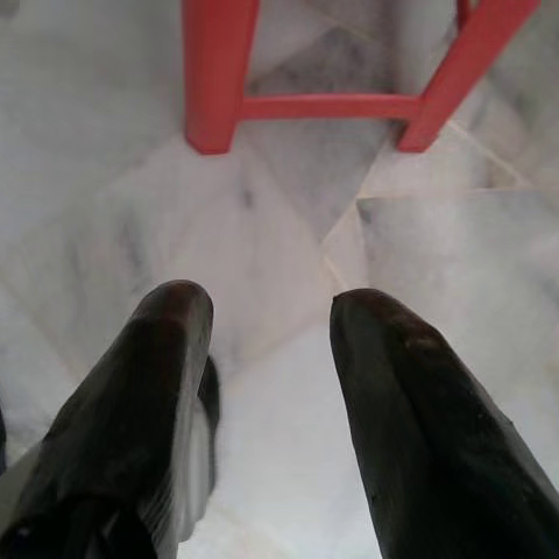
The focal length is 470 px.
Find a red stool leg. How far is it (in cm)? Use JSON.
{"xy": [218, 26], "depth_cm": 37.6}
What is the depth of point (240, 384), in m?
0.632
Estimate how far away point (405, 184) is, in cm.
64.8
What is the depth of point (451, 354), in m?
0.069
